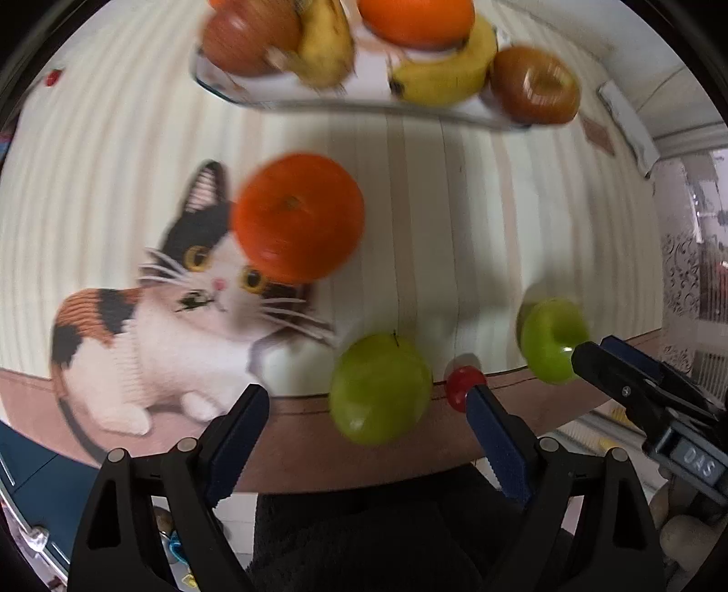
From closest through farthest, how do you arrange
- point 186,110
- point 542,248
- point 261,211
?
1. point 261,211
2. point 186,110
3. point 542,248

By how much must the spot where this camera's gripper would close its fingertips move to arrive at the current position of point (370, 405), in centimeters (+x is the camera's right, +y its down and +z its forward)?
(0.2, 0.9, -1.1)

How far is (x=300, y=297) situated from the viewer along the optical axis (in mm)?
156

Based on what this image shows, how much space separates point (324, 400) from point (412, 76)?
0.198 meters

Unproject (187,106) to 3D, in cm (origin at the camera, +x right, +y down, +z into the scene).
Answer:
(-12.8, -14.6, 13.0)

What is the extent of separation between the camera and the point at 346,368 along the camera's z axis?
131 millimetres

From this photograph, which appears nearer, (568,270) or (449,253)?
(449,253)

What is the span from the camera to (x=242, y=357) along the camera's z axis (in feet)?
0.501

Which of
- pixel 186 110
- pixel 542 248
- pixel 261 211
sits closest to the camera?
pixel 261 211

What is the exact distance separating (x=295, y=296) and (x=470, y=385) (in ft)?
0.388

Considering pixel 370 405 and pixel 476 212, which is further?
pixel 476 212

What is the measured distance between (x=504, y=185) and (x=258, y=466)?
266mm

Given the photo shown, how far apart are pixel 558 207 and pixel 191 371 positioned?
304mm

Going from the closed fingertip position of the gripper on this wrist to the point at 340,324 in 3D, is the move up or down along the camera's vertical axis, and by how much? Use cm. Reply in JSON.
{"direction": "up", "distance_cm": 2.6}

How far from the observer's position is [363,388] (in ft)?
0.402

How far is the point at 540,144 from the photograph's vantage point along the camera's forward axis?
0.588 ft

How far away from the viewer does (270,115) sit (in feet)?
0.470

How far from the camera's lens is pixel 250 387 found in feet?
0.345

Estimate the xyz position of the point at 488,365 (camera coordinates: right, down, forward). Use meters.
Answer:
(0.087, 0.040, 0.181)

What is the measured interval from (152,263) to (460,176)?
8.34 inches

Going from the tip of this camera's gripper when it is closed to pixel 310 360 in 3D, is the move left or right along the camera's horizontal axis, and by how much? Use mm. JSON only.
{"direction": "left", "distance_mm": 32}

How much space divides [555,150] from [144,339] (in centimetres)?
36.4

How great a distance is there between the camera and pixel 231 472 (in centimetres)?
7.2

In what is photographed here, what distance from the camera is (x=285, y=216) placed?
0.105 m

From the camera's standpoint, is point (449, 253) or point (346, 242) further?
point (449, 253)

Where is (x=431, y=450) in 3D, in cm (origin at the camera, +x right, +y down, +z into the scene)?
(4.8, 10.2, 18.0)

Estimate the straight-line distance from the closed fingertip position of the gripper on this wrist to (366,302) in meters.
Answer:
0.050
